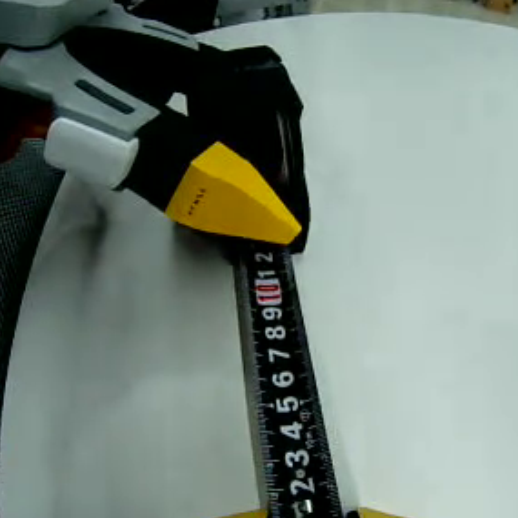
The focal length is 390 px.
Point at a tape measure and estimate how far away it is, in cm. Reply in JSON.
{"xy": [295, 462], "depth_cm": 11.3}
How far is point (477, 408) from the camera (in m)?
0.143
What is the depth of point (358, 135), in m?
0.233
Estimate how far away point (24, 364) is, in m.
0.162
